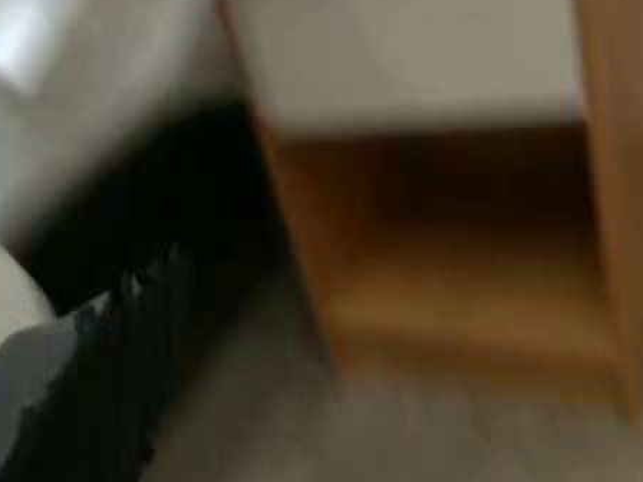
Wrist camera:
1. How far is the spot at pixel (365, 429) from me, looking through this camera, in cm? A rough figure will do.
roughly 82cm
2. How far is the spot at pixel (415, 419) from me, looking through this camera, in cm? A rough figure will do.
roughly 80cm
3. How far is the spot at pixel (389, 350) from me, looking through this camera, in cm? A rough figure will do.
roughly 86cm
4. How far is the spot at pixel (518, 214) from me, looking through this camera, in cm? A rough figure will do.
roughly 87cm
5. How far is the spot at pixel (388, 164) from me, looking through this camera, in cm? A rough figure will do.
roughly 98cm
